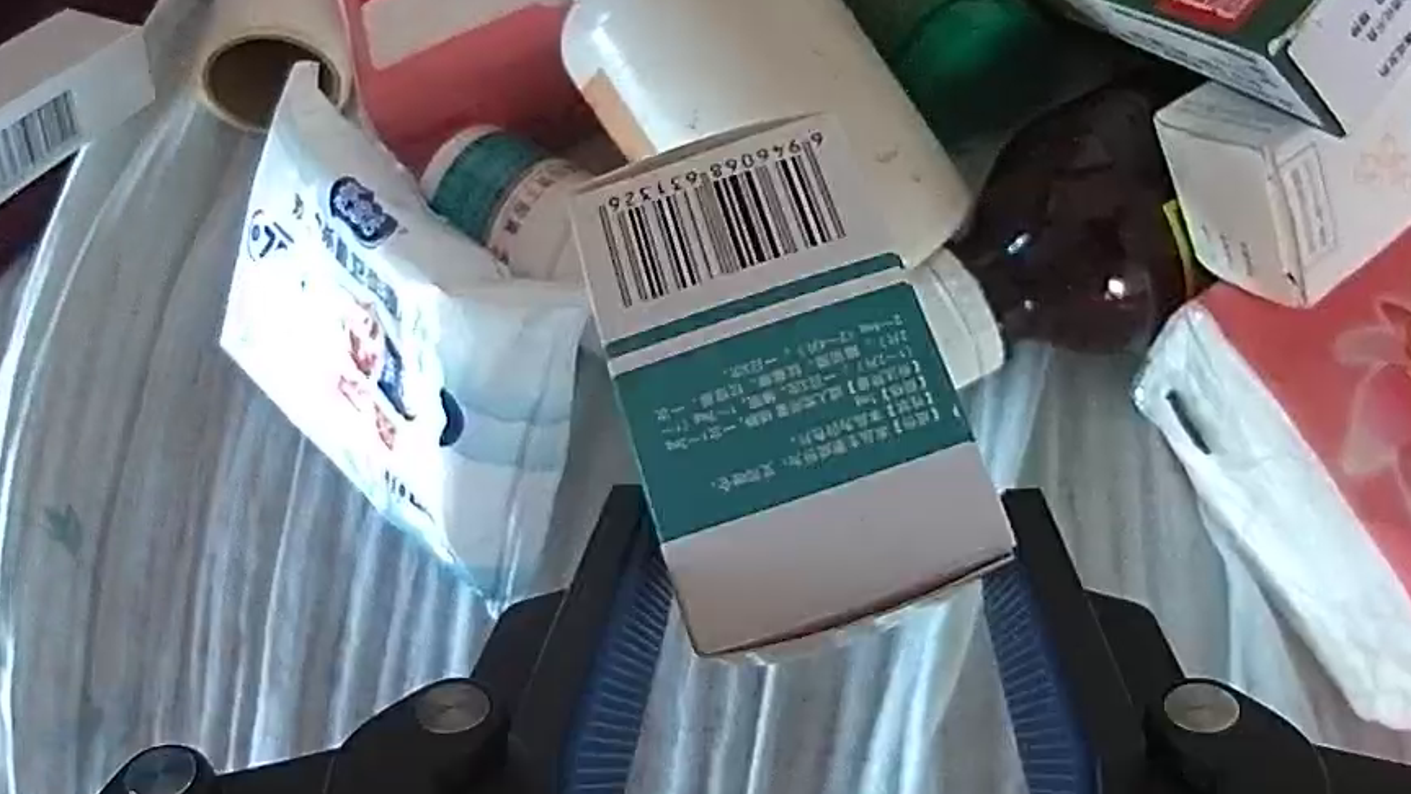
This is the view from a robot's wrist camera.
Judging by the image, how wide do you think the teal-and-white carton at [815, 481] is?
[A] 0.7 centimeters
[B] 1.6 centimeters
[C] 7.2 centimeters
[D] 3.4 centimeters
[D]
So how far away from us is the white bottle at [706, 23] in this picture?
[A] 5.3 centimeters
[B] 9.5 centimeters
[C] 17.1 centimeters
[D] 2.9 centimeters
[C]
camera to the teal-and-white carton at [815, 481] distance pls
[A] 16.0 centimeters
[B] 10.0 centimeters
[B]
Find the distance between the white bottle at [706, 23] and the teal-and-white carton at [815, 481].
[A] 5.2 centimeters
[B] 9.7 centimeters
[B]
